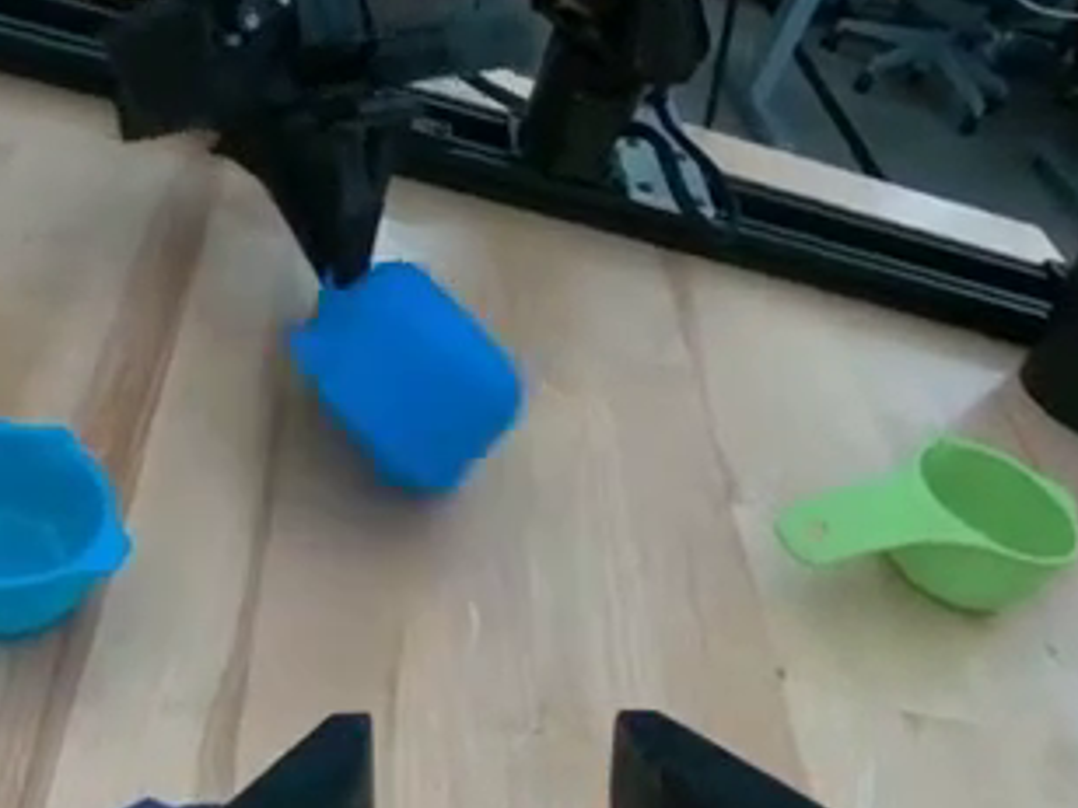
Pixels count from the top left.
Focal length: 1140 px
1. Does a 8.6 cm opening suffice to grasp the blue cup at <411, 369> across its width?
1) No
2) Yes
2
2. please estimate depth for the green cup at <978, 536>
1) 42.4 cm
2) 29.0 cm
3) 62.1 cm
4) 19.8 cm
1
3. How much length does the blue cup at <411, 369> have?
1) 1.8 cm
2) 3.0 cm
3) 5.0 cm
4) 8.4 cm
4
